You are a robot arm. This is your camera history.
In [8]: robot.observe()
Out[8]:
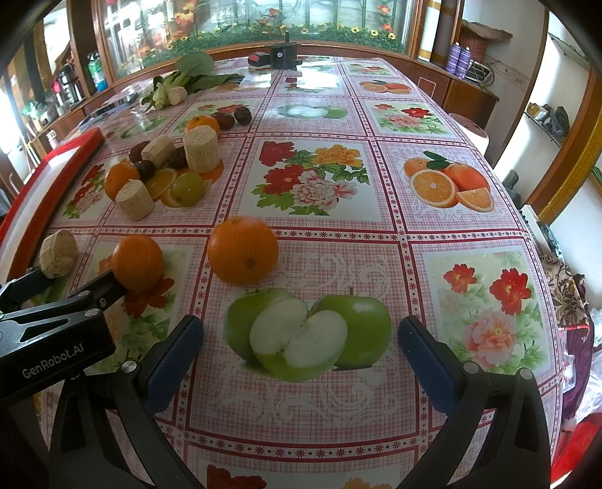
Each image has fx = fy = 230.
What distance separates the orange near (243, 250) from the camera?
Roughly 10.5 cm
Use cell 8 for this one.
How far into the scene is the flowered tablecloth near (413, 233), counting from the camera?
Roughly 13.8 cm
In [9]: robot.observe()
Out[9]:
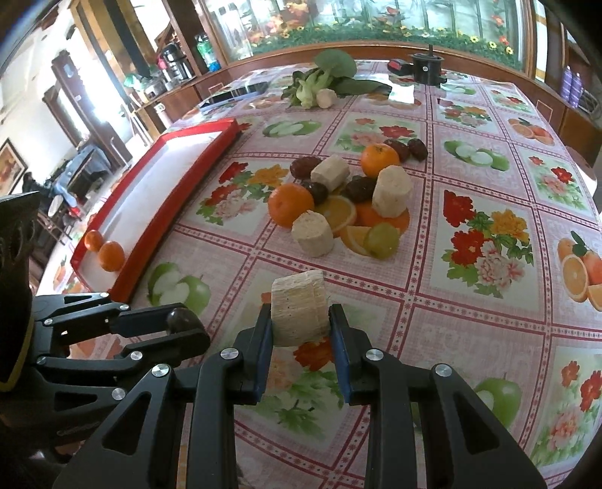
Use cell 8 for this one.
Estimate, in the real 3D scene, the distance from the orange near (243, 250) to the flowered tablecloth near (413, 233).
Roughly 10.7 cm
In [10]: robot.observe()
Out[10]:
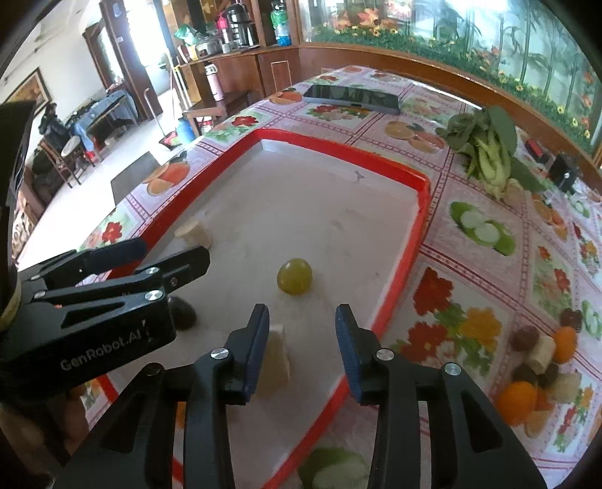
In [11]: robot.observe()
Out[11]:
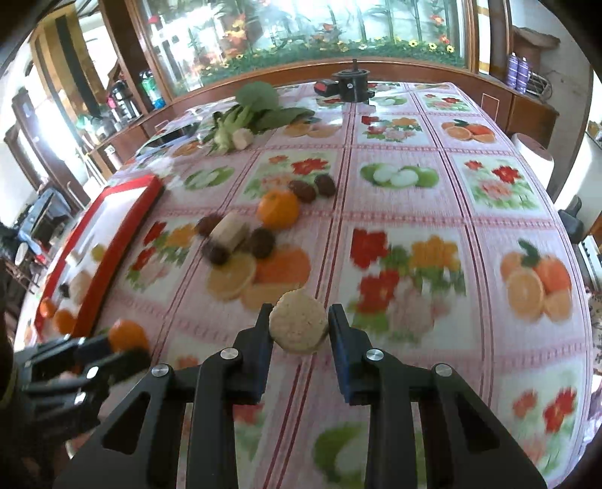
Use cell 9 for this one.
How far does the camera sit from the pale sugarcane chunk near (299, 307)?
Roughly 10.5 cm
